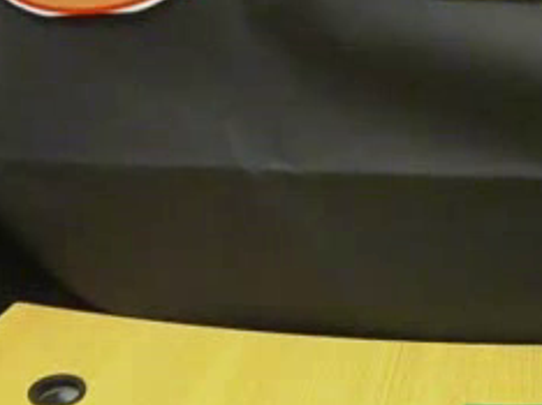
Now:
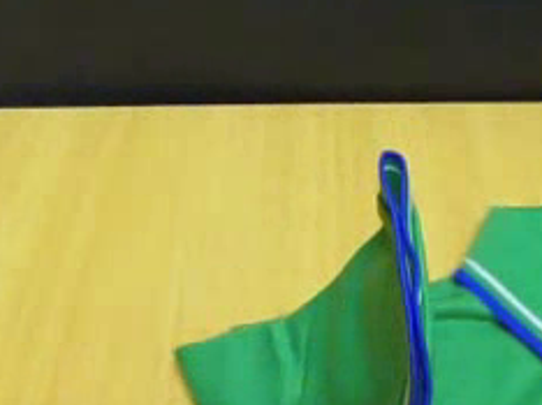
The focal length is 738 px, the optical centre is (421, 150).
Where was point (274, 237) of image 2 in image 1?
out of view
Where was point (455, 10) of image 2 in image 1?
[470, 288]
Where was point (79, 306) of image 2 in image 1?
out of view
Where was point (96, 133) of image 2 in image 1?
[260, 346]
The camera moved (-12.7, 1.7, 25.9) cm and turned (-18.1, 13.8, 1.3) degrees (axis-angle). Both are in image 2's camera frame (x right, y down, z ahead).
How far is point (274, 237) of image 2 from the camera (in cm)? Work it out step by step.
Match in image 1: out of view, so can't triangulate
Estimated depth ~ 30.2 cm
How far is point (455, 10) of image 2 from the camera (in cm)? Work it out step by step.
Match in image 1: (470, 288)
Lens distortion: too large to triangulate
Estimated depth ~ 37.1 cm
